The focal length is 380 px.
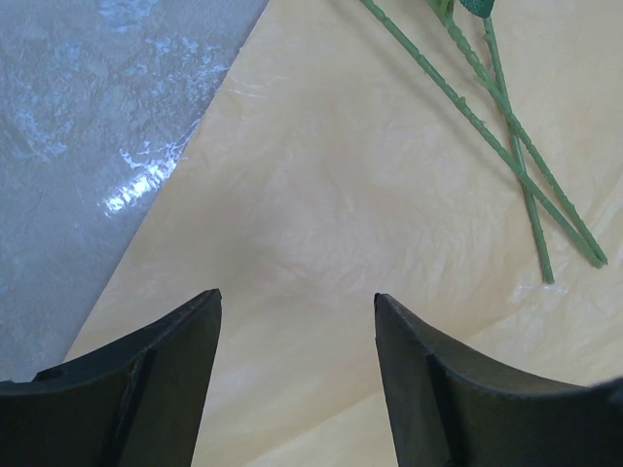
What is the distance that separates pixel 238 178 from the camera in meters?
0.221

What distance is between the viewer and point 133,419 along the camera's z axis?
0.076 meters

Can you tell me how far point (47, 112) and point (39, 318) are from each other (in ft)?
0.390

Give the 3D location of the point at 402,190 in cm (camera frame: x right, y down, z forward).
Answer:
(5.5, -3.0, 24.5)

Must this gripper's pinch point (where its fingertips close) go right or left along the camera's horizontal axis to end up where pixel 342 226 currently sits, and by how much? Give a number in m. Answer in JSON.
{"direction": "right", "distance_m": 0.024}

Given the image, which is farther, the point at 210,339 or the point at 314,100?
the point at 314,100

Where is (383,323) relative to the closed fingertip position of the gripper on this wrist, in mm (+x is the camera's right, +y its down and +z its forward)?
(30, 5, -18)

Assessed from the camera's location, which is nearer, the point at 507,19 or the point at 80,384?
the point at 80,384

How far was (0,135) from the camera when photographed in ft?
0.655

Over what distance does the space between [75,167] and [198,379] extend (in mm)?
158

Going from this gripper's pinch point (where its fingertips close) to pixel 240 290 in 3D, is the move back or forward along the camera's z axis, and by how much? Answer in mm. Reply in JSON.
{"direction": "forward", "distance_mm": 87}

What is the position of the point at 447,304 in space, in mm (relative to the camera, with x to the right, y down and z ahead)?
(92, 48, 269)

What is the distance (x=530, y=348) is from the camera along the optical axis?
0.295 m

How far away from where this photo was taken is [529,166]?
0.259m

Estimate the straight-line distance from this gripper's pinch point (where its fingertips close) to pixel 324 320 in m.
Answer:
0.108

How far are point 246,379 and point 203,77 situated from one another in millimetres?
187

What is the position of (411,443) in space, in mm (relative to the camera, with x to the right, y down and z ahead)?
(23, 51, 93)

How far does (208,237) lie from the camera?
0.225 metres

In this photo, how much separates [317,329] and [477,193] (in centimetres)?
14.1

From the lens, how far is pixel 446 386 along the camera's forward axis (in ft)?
0.228

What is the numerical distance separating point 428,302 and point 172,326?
202 mm

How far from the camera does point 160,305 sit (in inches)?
8.90

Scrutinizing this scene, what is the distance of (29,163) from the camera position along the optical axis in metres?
0.205

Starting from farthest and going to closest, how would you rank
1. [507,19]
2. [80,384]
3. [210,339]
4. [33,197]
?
[507,19] → [33,197] → [210,339] → [80,384]

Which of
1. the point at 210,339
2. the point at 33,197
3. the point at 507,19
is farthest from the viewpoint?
the point at 507,19

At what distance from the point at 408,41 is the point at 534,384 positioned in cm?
21.5
